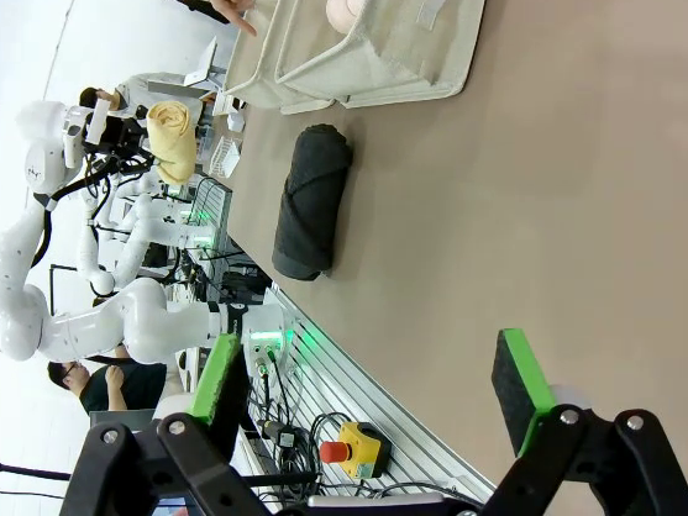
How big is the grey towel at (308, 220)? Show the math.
Actual size ≈ 21.0 cm
Edge pixels: (298, 279), (327, 124)
Size in pixels = √((327 - 298)² + (279 - 124)²) = 158 px
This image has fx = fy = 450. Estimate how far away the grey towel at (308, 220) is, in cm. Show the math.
Depth = focal length · actual size / size in pixels = 450 · 21.0 / 158 = 59.8 cm
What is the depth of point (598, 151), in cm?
29.5
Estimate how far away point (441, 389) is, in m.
0.397
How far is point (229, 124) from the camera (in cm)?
218.4
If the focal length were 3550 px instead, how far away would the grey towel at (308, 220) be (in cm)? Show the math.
Depth = focal length · actual size / size in pixels = 3550 · 21.0 / 158 = 471.8 cm
